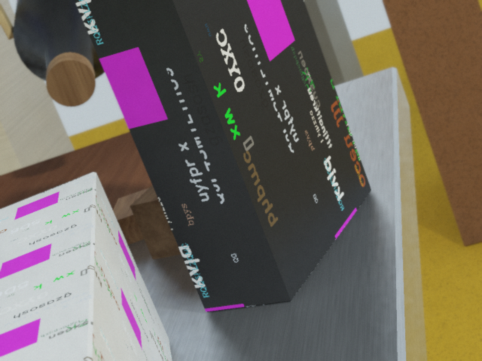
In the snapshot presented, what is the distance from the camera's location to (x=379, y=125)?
0.54m

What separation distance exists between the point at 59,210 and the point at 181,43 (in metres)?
0.07

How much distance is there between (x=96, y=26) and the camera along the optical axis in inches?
14.36

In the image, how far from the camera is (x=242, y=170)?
1.203 ft

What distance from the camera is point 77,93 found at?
2.138ft

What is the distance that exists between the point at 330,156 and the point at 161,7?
110 mm

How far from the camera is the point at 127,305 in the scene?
309 mm

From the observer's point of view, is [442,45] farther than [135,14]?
Yes

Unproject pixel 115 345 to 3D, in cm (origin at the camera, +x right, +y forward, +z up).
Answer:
(-3.0, 25.6, -4.0)

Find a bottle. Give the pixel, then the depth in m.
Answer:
(57, 47), 0.675 m

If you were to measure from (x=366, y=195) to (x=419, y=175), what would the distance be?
97.83 inches

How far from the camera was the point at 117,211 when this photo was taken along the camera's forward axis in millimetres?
521

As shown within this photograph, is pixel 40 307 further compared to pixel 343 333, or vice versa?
pixel 343 333

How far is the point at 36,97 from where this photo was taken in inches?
95.64

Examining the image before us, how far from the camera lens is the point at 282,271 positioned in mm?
378

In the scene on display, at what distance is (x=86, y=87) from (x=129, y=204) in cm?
14.8

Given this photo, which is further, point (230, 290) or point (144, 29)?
point (230, 290)

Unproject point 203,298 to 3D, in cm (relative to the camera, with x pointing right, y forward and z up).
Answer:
(-1.4, 39.6, -4.4)
